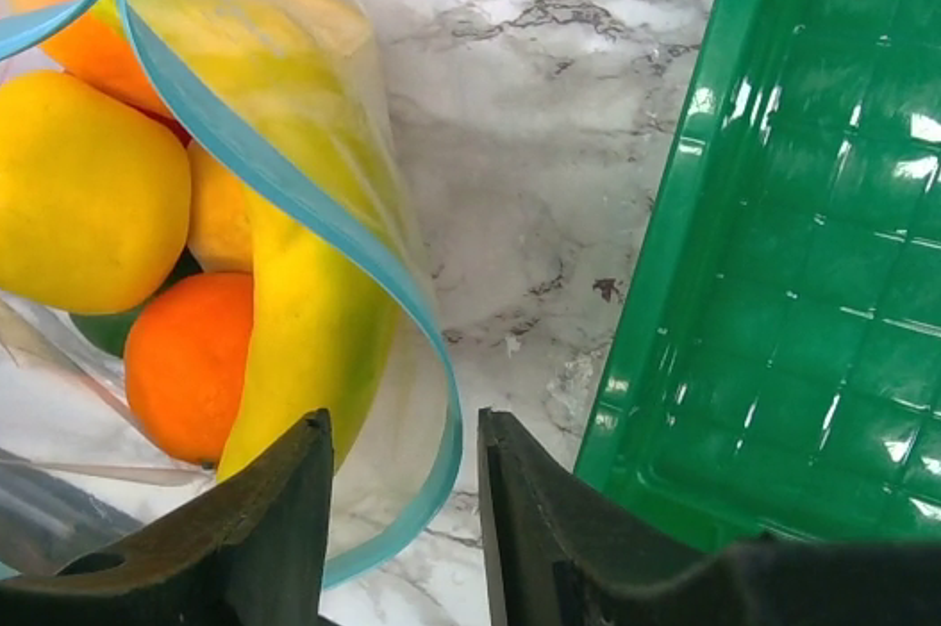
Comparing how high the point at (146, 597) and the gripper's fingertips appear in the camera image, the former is lower.
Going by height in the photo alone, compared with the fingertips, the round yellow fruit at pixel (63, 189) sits higher.
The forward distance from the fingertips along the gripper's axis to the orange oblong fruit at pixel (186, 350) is 60 millimeters.
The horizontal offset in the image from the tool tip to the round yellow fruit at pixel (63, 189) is 104 millimeters left.
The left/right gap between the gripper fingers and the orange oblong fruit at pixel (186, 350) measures 73 millimeters left.
